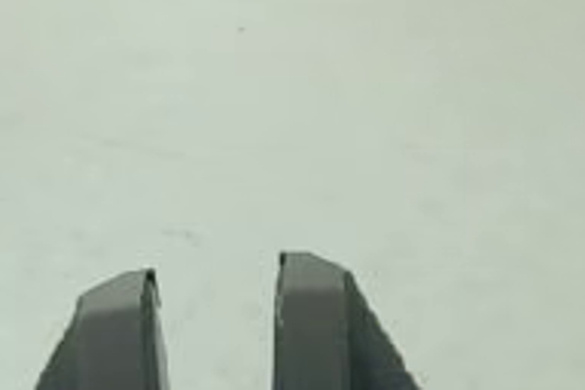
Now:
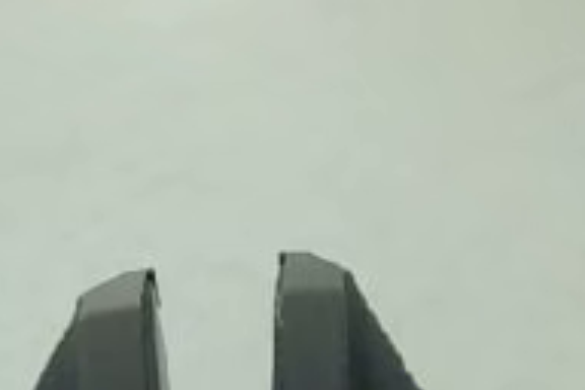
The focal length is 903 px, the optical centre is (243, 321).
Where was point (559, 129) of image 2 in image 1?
[519, 99]
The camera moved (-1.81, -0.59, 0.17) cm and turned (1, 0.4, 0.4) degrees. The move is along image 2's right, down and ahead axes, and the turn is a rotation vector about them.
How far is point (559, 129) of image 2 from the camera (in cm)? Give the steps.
Same point in image 1: (519, 99)
Lens distortion: small
Without the rotation = (519, 99) rotated by (-1, -0.4, -0.4) degrees = (510, 114)
Parallax in x = 510 - 559 = -49 px
Pixels from centre = 510 - 243 = 267 px
Depth = (focal length * move right - pixels from centre * move ahead) / parallax = (903 * (-1.81) - 267 * 0.17) / (-49) = (-1634.43 - 45.39) / (-49) = -1679.82 / (-49) = 34.3 cm
